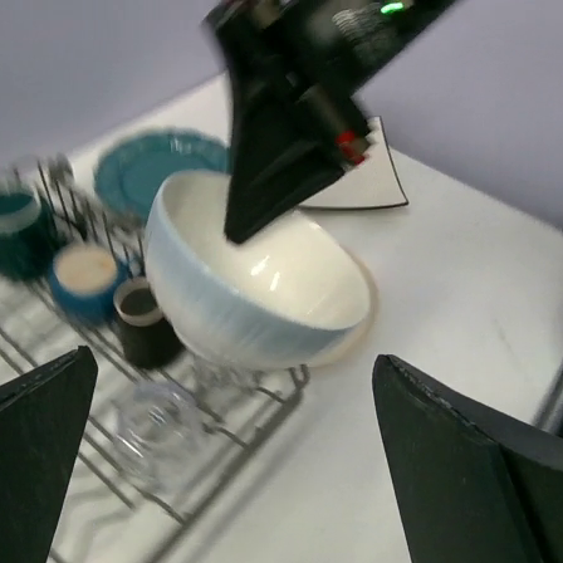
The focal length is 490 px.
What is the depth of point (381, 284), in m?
0.610
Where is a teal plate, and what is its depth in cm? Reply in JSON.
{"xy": [132, 172], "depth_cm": 69.9}
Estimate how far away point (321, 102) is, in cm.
23.5
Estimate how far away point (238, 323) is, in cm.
20.4
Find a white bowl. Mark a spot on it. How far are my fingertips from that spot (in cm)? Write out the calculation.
Where the fingertips would meet: at (232, 363), depth: about 14.9 cm
White bowl: at (235, 292), depth: about 19.6 cm
Forward = object depth - fingertip depth = 19.6 - 14.9 = 4.7 cm
Right of the fingertips: about -0.1 cm
Down from the fingertips: about -2.3 cm
Distance = sqrt(forward^2 + right^2 + down^2) = sqrt(4.7^2 + (-0.1)^2 + (-2.3)^2) = 5.2 cm
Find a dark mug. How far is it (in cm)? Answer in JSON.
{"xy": [151, 346], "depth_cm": 48.8}
